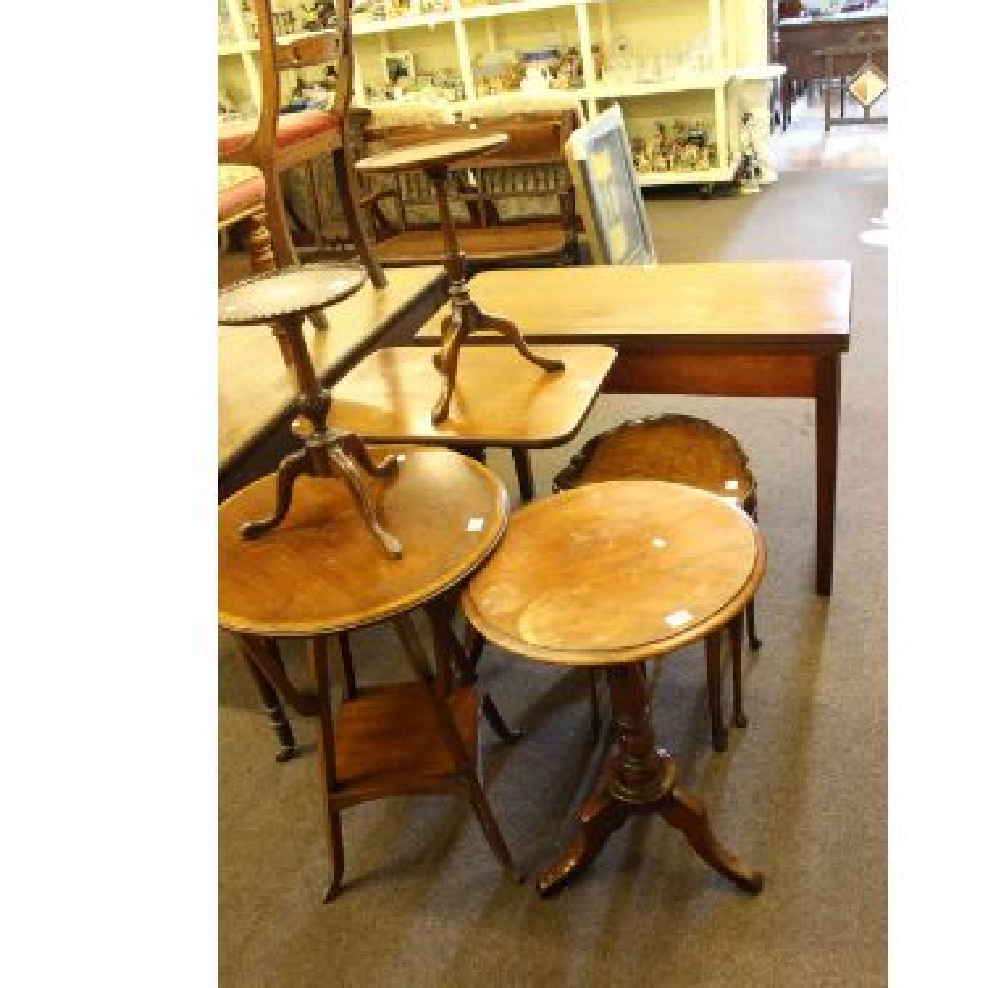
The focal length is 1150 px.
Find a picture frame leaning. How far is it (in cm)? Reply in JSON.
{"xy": [610, 193], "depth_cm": 443.3}
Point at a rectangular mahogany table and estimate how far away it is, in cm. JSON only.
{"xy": [700, 340], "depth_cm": 271.4}
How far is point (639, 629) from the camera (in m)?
1.875
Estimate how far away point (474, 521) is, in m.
2.075
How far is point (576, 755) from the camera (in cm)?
257.2
